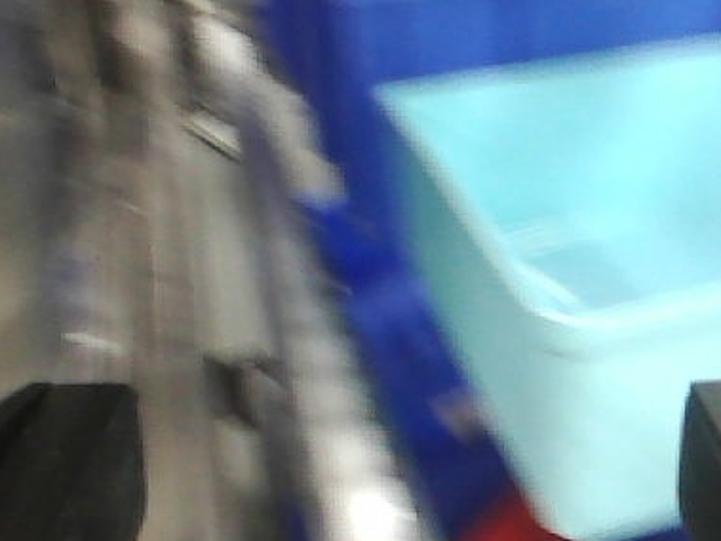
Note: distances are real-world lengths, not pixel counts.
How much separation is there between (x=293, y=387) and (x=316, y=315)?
0.07 m

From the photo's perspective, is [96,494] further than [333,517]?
No

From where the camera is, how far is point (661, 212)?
54.7cm

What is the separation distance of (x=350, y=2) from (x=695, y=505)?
39.2 cm

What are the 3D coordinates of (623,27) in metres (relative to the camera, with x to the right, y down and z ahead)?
(0.143, -0.132, 0.499)

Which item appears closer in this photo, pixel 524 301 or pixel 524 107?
pixel 524 301

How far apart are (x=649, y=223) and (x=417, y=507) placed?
0.23 m

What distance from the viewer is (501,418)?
1.229ft

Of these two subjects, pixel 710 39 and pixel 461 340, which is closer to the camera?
pixel 461 340

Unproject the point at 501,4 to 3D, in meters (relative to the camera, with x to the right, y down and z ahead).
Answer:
(0.073, -0.137, 0.473)

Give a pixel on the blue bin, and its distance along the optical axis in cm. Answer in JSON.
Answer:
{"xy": [708, 231], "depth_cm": 53.7}

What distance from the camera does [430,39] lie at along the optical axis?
48.2cm

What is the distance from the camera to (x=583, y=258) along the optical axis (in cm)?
52.7

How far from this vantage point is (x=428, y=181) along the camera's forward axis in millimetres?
404

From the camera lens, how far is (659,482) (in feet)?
1.11

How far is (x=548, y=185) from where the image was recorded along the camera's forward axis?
53.1 centimetres

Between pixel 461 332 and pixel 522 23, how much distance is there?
18.3cm

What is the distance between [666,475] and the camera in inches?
13.38
